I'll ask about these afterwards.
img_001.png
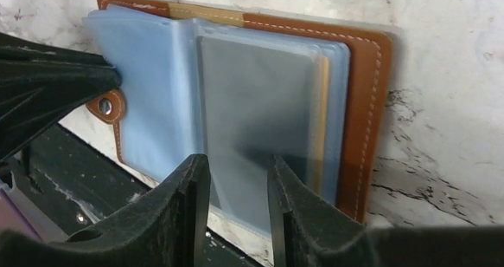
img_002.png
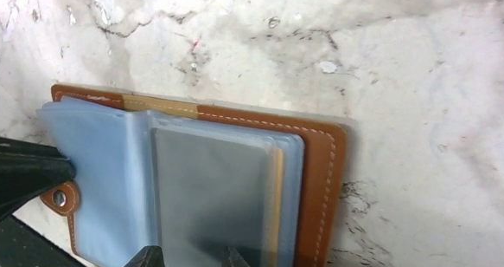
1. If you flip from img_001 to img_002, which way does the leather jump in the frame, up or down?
down
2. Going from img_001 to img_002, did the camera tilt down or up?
up
